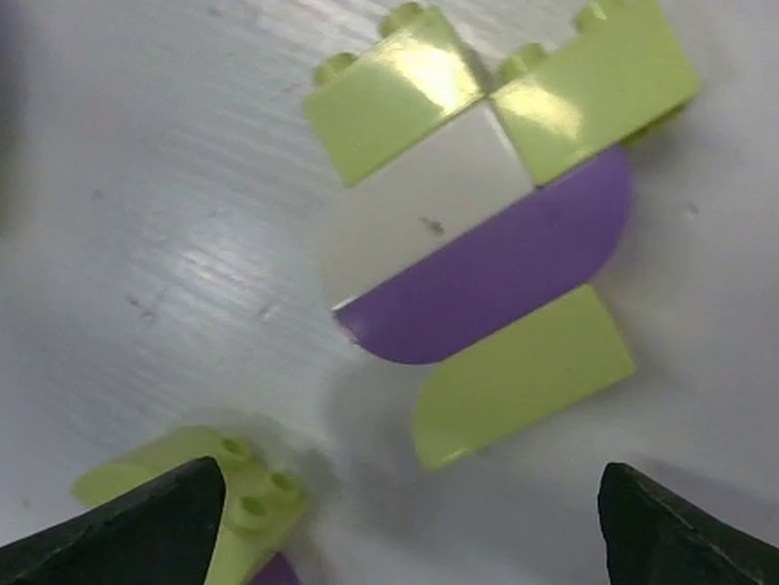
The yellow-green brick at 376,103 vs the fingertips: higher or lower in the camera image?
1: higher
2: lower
1
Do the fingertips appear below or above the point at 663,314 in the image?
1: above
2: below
2
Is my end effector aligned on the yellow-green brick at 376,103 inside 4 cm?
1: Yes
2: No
2
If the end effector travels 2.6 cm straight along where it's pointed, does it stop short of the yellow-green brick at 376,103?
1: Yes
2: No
1
